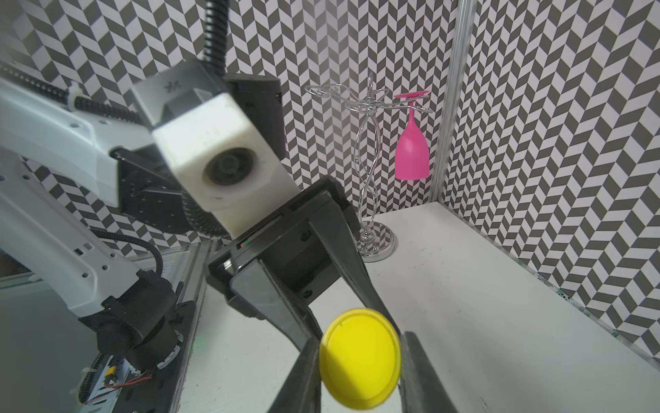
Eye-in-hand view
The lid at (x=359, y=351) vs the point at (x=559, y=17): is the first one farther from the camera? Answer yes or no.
No
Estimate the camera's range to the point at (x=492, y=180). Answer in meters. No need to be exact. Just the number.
0.60
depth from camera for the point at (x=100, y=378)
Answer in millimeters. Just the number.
363
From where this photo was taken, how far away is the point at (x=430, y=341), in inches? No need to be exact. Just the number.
16
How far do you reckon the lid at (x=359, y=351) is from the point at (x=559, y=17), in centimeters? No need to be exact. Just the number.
61
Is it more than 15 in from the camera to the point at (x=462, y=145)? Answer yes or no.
Yes
